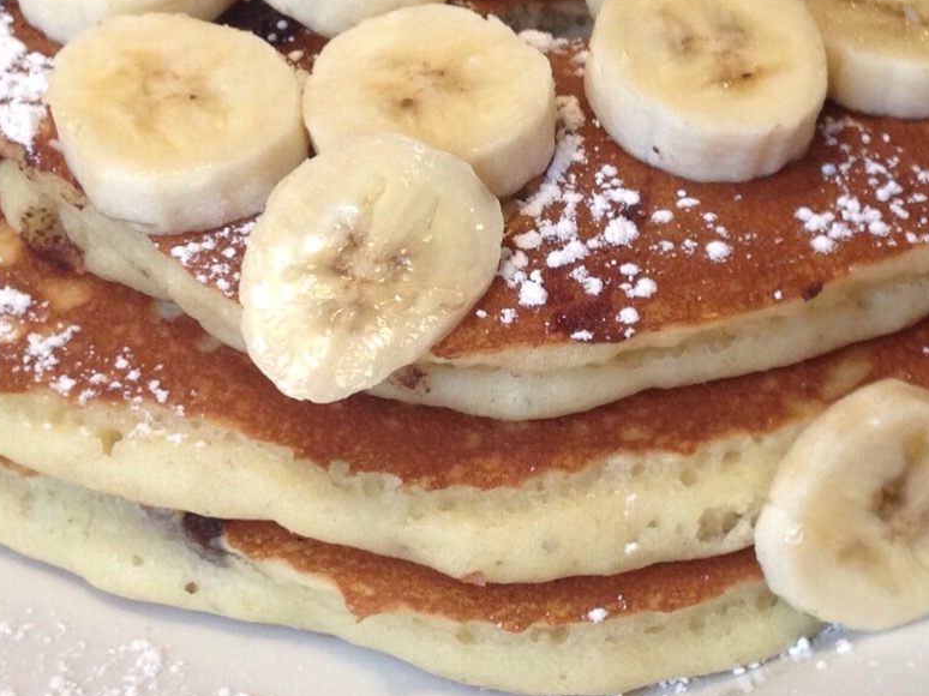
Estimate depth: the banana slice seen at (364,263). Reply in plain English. Somewhere near 0.223 meters.
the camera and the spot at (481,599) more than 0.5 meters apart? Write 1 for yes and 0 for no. 0
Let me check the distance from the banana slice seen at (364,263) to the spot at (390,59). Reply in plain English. 0.031 meters or so.
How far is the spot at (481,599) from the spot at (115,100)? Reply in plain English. ~0.074 meters
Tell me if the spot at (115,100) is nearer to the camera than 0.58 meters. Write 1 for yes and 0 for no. 1
